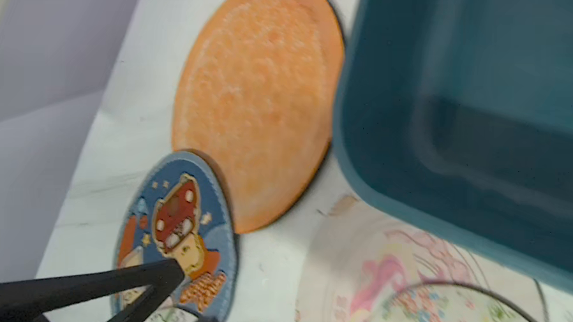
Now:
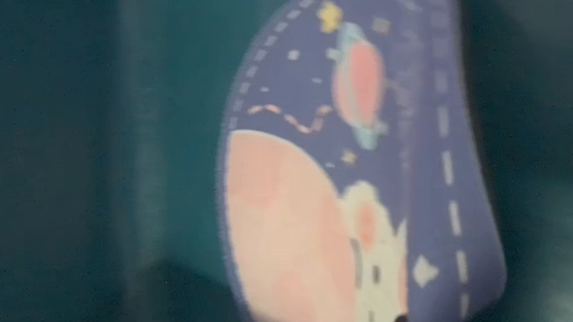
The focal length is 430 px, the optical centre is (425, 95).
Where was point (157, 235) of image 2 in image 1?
[442, 72]
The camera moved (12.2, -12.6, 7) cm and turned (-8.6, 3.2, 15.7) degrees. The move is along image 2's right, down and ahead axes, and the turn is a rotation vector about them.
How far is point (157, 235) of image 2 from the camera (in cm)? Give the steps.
Match in image 1: (442, 72)
Lens distortion: small, but non-square pixels can throw off triangulation
Depth by eye ≈ 22.0 cm
